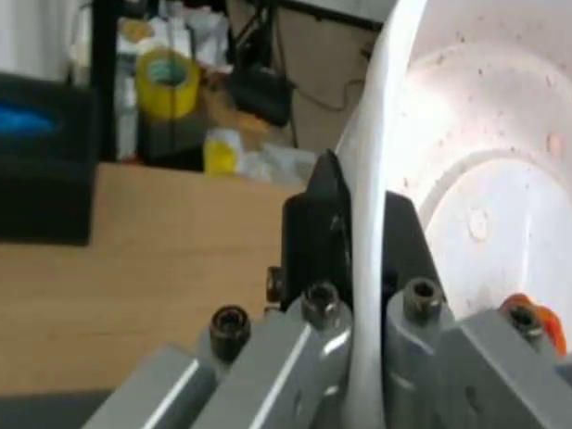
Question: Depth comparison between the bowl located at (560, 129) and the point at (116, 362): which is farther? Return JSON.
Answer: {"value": "point at (116, 362)"}

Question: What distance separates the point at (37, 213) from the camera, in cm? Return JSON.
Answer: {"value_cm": 51.5}

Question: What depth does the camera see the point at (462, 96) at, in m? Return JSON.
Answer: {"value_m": 0.204}

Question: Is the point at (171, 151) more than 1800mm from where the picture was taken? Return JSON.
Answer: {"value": false}

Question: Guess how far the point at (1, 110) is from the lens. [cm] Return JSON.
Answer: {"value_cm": 51.5}

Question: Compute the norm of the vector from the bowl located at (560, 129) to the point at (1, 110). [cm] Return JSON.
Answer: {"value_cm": 55.3}

